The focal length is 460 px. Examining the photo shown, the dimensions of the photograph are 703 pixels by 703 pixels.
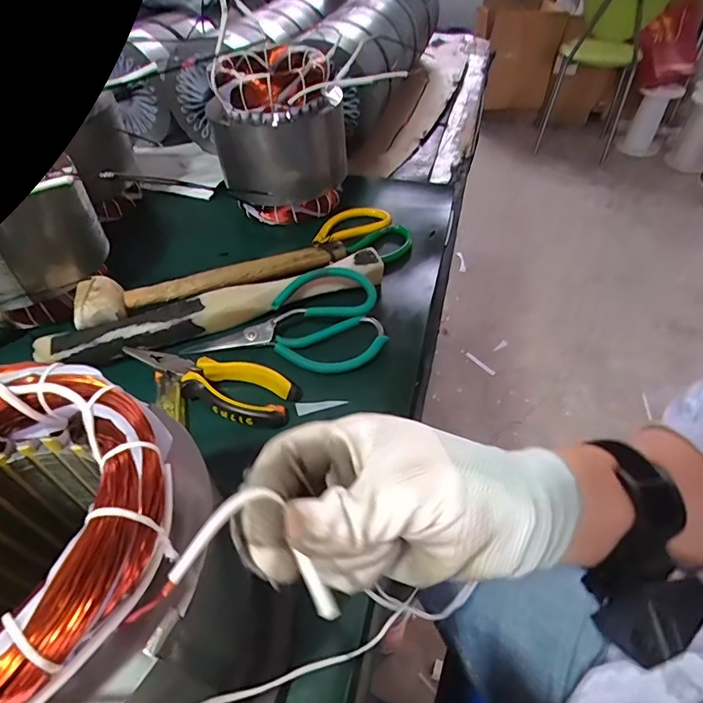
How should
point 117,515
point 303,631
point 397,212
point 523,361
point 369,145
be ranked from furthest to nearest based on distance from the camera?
point 523,361 → point 369,145 → point 397,212 → point 303,631 → point 117,515

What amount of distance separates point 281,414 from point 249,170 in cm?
31.0

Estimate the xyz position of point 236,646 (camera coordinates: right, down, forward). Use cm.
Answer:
(-6.2, 16.0, 25.1)

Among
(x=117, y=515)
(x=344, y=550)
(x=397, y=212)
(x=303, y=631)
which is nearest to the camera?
(x=117, y=515)

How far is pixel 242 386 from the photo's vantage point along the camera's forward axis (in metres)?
0.401

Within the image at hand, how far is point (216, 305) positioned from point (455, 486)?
31.7 centimetres

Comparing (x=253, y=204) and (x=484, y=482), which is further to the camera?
(x=253, y=204)

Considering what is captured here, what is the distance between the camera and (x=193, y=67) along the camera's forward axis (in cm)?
64.6

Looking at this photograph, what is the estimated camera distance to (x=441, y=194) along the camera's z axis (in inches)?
24.54

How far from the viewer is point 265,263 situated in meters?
0.475

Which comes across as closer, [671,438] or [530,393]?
[671,438]

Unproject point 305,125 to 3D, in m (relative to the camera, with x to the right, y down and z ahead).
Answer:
(-0.051, -0.251, 0.513)

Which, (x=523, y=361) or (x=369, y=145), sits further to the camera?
(x=523, y=361)

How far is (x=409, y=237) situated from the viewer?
55.6 centimetres

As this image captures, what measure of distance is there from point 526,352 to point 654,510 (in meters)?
1.372

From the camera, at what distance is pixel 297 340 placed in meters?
0.428

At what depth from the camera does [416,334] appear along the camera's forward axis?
0.449 m

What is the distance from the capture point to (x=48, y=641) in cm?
12.7

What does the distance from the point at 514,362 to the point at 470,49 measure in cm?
93.5

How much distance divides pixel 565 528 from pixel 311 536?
0.127 m

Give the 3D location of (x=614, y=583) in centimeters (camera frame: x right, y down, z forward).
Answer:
(13.7, 12.1, 24.0)

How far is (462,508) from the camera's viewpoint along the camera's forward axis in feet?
0.602

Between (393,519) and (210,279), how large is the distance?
34.8 centimetres
